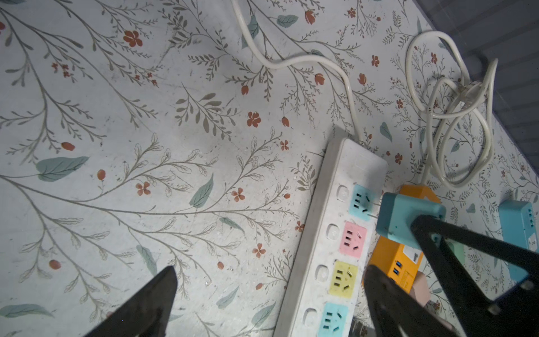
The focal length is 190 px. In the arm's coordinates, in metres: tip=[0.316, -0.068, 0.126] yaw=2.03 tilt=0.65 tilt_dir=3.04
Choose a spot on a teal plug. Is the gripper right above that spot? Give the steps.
Teal plug: pixel (405, 217)
Where the gripper would land: (229, 227)
Gap right in the picture: about 0.146 m
Gap up in the picture: about 0.013 m
Picture right, in the arm's axes = (cos(yaw), sin(yaw)) = (cos(2.03), sin(2.03)) = (-0.443, 0.896)
Picture up, in the arm's axes = (-sin(yaw), cos(yaw)) = (-0.896, -0.443)
Move = gap right * picture right + gap up * picture up = 0.146 * (-0.443, 0.896) + 0.013 * (-0.896, -0.443) = (-0.076, 0.125) m
Target = tip + move = (0.316, -0.068) + (-0.076, 0.125) = (0.240, 0.057) m
Distance to move = sqrt((-0.076)^2 + 0.125^2) = 0.146 m
Lined up (within 0.02 m)? 0.146 >= 0.02, so no
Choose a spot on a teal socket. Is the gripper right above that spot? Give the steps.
Teal socket: pixel (360, 203)
Where the gripper would land: (229, 227)
Gap right in the picture: about 0.149 m
Gap up in the picture: about 0.020 m
Picture right, in the arm's axes = (cos(yaw), sin(yaw)) = (cos(2.03), sin(2.03)) = (-0.443, 0.896)
Picture up, in the arm's axes = (-sin(yaw), cos(yaw)) = (-0.896, -0.443)
Move = gap right * picture right + gap up * picture up = 0.149 * (-0.443, 0.896) + 0.020 * (-0.896, -0.443) = (-0.084, 0.125) m
Target = tip + move = (0.316, -0.068) + (-0.084, 0.125) = (0.232, 0.057) m
Distance to move = sqrt((-0.084)^2 + 0.125^2) = 0.151 m
Lined up (within 0.02 m)? 0.151 >= 0.02, so no
